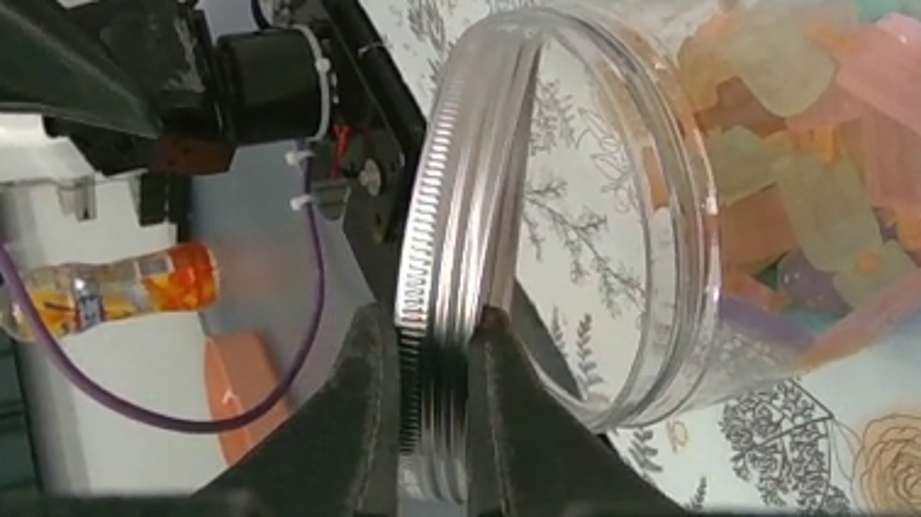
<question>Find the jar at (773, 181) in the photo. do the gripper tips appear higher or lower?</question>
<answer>lower</answer>
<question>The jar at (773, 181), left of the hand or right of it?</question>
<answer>right</answer>
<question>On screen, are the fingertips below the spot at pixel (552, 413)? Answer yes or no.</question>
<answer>no</answer>
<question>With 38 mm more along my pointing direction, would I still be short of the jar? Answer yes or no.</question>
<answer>no</answer>
